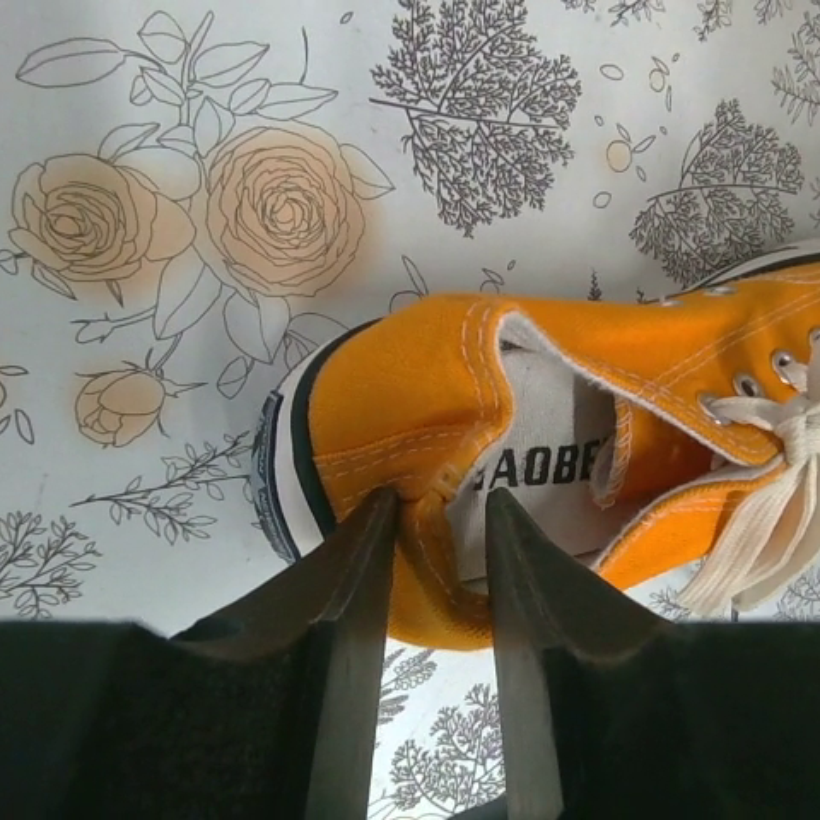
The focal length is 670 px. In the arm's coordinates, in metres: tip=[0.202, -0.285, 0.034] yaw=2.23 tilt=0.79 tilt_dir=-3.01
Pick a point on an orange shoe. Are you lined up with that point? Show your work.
Orange shoe: pixel (726, 422)
Spot straight below the gripper: (438, 502)
Offset right in the picture ≈ 0.055 m
Offset up in the picture ≈ 0.019 m
Picture right, in the arm's axes = (cos(yaw), sin(yaw)) = (cos(2.23), sin(2.23)) = (-0.612, 0.790)
Picture up, in the arm's axes = (-sin(yaw), cos(yaw)) = (-0.790, -0.612)
Move = offset right × picture right + offset up × picture up = 0.055 × (-0.612, 0.790) + 0.019 × (-0.790, -0.612) = (-0.049, 0.032) m
Target = tip + move = (0.202, -0.285) + (-0.049, 0.032) = (0.153, -0.253) m
Distance to move = √((-0.049)² + 0.032²) = 0.059 m
Lined up (within 0.02 m)? 0.059 ≥ 0.02, so no
